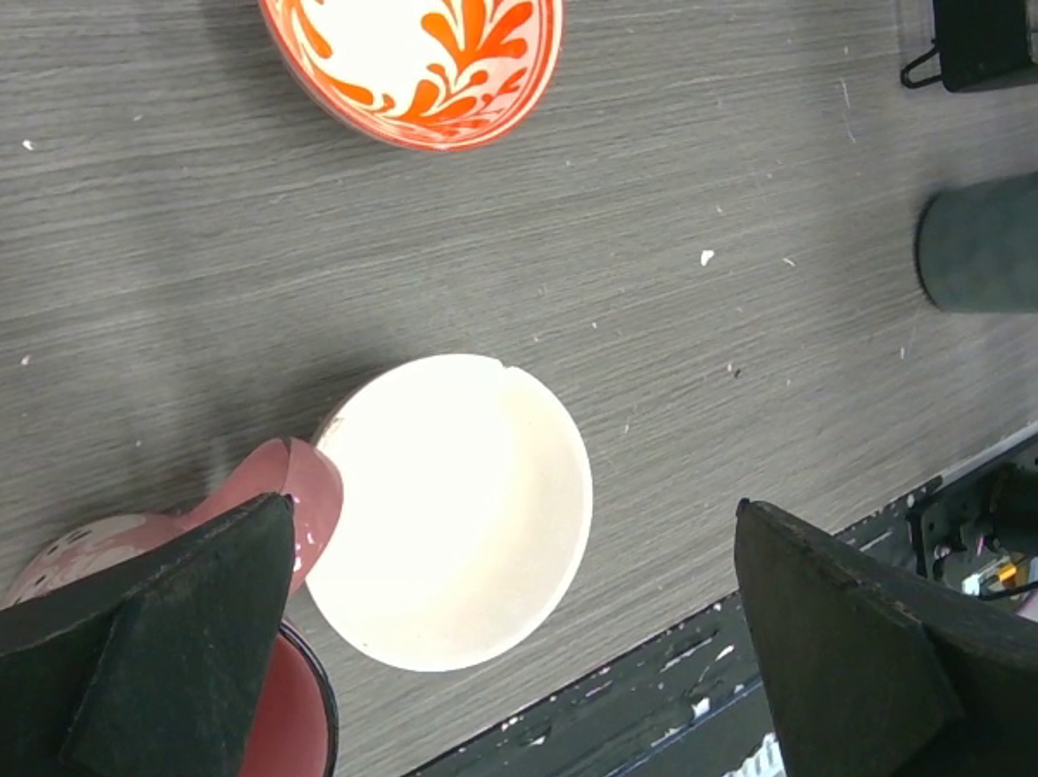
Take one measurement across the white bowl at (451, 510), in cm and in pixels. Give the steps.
Real size ~ 11.5 cm
Edge pixels: (440, 671), (464, 354)
Size in the image = sqrt((464 - 440)**2 + (671 - 354)**2) = 318 px
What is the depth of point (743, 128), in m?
0.410
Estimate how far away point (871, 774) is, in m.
0.091
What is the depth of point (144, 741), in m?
0.090
